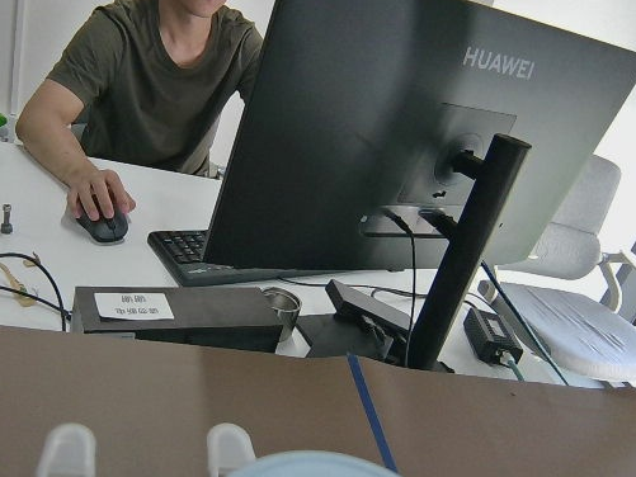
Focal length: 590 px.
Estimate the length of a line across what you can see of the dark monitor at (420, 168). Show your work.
Real span ≈ 31.4 cm
Opposite edges: (391, 268), (470, 2)
Apparent span = √((470 - 391)² + (268 - 2)²) = 277 px
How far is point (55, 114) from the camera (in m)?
1.123
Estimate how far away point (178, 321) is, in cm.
64.0
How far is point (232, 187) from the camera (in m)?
0.581
